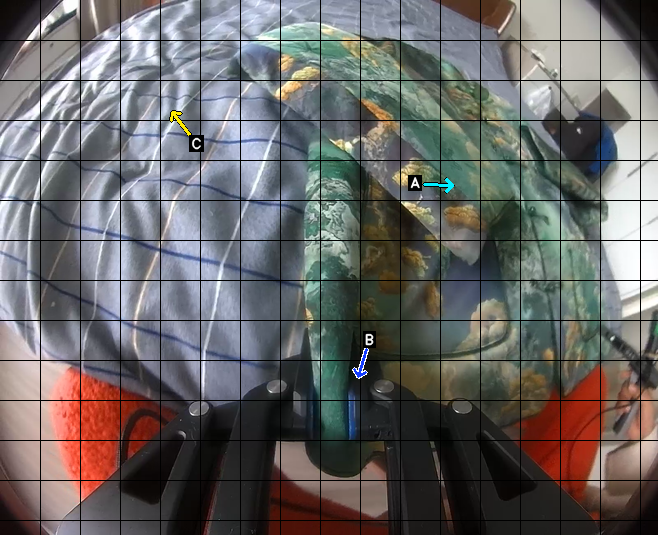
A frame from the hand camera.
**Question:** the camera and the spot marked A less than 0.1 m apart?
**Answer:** No

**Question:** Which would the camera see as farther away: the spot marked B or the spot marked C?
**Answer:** The spot marked C

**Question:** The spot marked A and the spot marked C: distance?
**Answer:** 0.252 m

